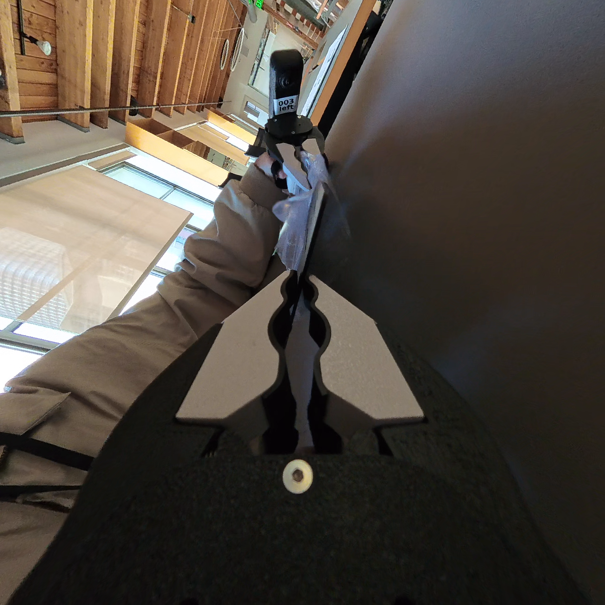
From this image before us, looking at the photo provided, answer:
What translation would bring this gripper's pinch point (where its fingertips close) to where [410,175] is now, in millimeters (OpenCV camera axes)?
(83, -81, 41)

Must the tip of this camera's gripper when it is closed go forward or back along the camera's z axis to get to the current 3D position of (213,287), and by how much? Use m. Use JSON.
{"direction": "forward", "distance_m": 0.330}

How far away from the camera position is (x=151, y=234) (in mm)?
2797

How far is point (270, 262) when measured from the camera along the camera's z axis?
51.9 centimetres

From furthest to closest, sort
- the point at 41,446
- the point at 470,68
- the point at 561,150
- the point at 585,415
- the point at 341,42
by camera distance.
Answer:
the point at 341,42 > the point at 41,446 > the point at 470,68 > the point at 561,150 > the point at 585,415

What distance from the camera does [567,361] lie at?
80mm

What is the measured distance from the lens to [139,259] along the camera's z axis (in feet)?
7.989

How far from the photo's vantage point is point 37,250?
1977 mm

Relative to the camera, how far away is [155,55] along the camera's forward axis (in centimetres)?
468.7

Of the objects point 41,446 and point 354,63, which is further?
point 354,63

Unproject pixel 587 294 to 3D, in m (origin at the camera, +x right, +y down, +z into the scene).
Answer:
(0.091, -0.002, 0.081)

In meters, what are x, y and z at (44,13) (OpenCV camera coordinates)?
(-2.843, -3.194, 2.801)

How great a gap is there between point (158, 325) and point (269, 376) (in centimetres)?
43.8

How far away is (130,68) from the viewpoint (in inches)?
161.57

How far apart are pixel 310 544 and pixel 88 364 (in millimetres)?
453

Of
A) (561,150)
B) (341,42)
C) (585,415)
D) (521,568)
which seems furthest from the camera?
(341,42)

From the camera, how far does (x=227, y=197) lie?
1.535 feet

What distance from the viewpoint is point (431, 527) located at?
0.043m

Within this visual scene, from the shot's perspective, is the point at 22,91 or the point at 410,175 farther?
the point at 22,91

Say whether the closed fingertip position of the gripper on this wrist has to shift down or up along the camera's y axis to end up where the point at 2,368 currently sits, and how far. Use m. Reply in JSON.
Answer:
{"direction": "down", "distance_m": 0.425}

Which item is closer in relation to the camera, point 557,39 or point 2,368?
point 557,39

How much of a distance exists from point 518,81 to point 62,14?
515.8cm

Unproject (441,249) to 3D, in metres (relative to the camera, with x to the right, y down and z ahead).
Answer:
(0.078, -0.030, 0.142)

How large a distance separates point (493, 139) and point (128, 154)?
5.318 metres

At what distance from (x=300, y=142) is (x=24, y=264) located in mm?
2493

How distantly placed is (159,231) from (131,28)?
11.748ft

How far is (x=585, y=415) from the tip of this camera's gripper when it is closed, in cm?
12.4
